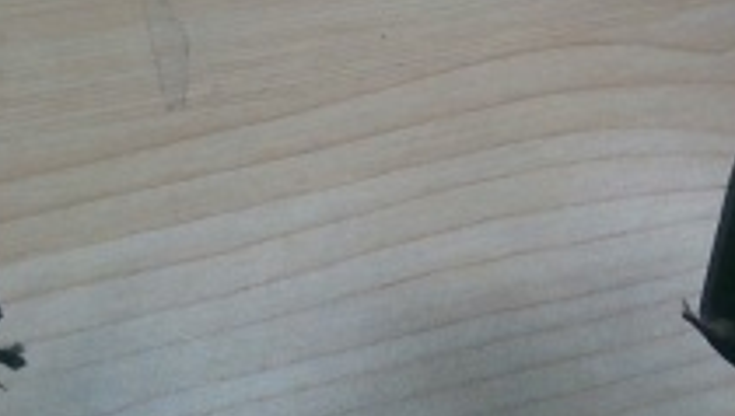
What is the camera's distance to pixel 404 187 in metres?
0.156

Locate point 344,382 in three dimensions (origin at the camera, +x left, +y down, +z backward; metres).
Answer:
(0.004, 0.029, -0.130)

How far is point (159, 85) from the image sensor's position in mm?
173

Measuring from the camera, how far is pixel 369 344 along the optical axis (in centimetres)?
13.5

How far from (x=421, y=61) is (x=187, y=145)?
5.8cm

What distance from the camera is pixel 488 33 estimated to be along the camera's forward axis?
18.4 centimetres

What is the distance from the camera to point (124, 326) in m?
0.135

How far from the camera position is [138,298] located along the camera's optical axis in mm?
139

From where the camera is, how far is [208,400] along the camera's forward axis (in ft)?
0.419

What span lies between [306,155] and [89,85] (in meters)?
0.057

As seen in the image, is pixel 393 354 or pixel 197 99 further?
pixel 197 99

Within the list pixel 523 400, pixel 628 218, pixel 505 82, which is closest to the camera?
pixel 523 400

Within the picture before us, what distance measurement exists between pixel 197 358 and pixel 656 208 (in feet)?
0.297

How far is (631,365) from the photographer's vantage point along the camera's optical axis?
5.25 inches

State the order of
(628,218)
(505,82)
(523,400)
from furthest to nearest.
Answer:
(505,82), (628,218), (523,400)

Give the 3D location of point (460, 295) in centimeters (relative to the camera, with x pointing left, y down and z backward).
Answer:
(-1.6, 1.5, -14.1)

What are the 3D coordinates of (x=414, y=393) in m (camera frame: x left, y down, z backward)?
(-0.007, 0.030, -0.129)

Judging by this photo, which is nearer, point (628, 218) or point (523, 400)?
point (523, 400)

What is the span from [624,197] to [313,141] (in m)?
0.063

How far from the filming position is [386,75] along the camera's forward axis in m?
0.175

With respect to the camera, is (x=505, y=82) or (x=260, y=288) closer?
(x=260, y=288)

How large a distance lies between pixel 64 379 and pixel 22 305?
1.8 centimetres

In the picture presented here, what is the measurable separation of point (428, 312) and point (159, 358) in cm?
4.8
